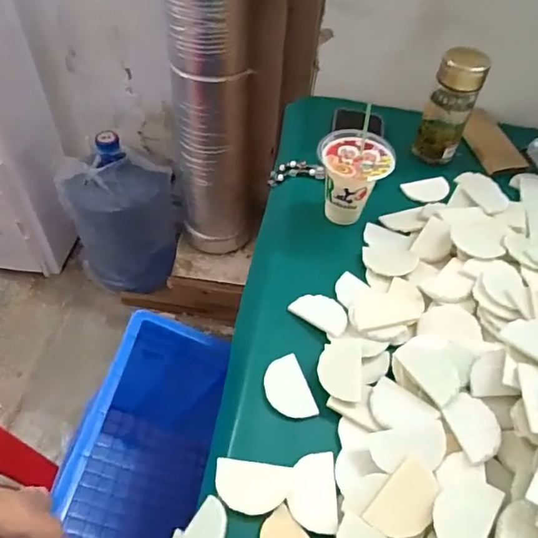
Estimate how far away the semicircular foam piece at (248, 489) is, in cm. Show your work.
Edge pixels: (214, 482), (291, 482)
Physical size ≈ 6.8 cm
Size in the image = 291 - 214 = 77 px
Focal length ≈ 500 px
Depth = focal length × physical size / size in the image = 500 × 6.8 / 77 = 44.2 cm
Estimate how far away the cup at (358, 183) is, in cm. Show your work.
Edge pixels: (352, 129), (352, 224)
Physical size ≈ 12.4 cm
Size in the image = 224 - 129 = 95 px
Depth = focal length × physical size / size in the image = 500 × 12.4 / 95 = 65.3 cm
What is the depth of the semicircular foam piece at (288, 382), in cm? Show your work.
Edge pixels: (276, 359), (301, 419)
Physical size ≈ 6.7 cm
Size in the image = √((301 - 276)² + (419 - 359)²) = 65 px
Depth = focal length × physical size / size in the image = 500 × 6.7 / 65 = 51.5 cm
